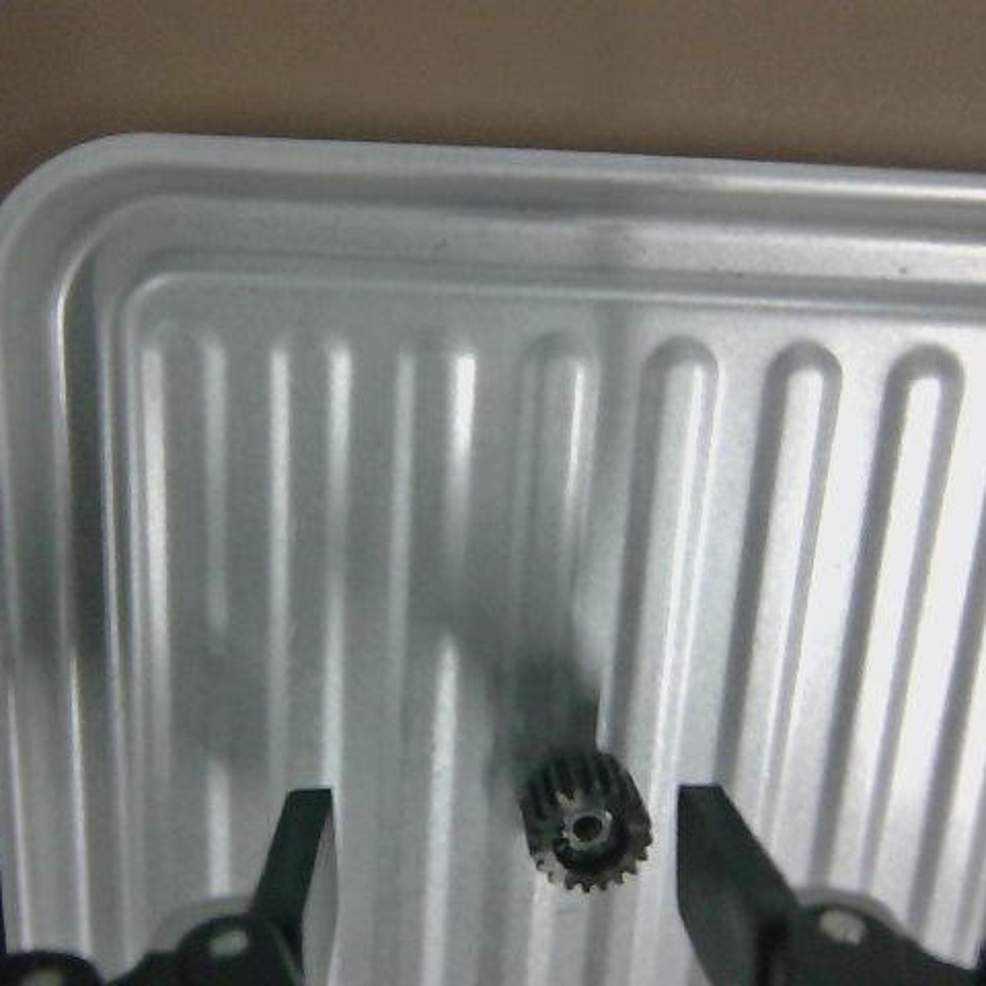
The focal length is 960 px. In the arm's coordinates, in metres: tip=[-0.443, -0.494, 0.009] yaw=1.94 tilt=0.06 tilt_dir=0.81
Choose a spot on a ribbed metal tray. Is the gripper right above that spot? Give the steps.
Ribbed metal tray: pixel (40, 411)
Going straight down, the gripper lands at: (494, 787)
Error right in the image: about -0.074 m
Error up in the image: about 0.073 m
Image right, in the arm's axes = (cos(yaw), sin(yaw)) = (cos(1.94), sin(1.94)) = (-0.361, 0.933)
Image up, in the arm's axes = (-sin(yaw), cos(yaw)) = (-0.933, -0.361)
Move = error right * image right + error up * image up = -0.074 * (-0.361, 0.933) + 0.073 * (-0.933, -0.361) = (-0.041, -0.095) m
New position = tip + move = (-0.443, -0.494) + (-0.041, -0.095) = (-0.484, -0.589) m
Distance to move = sqrt((-0.041)^2 + (-0.095)^2) = 0.103 m
Lined up (within 0.02 m)? 0.103 >= 0.02, so no
